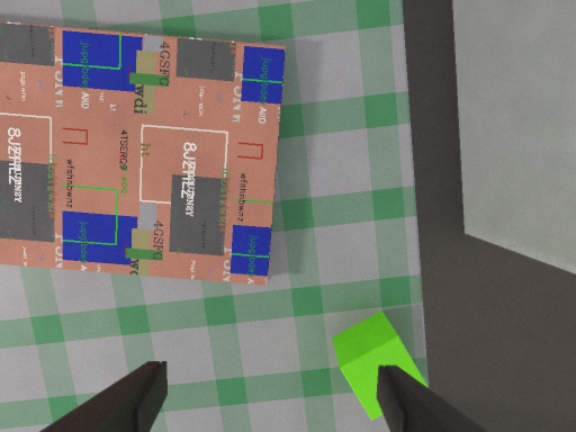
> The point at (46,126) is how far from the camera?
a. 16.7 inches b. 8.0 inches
b
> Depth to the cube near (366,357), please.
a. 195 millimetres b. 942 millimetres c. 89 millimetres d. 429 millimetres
a
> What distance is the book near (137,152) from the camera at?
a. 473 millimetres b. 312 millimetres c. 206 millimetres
c
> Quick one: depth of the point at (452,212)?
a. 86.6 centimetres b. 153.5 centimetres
a
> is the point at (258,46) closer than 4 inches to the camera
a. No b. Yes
a
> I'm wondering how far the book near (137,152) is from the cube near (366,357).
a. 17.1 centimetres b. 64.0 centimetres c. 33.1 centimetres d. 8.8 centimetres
a
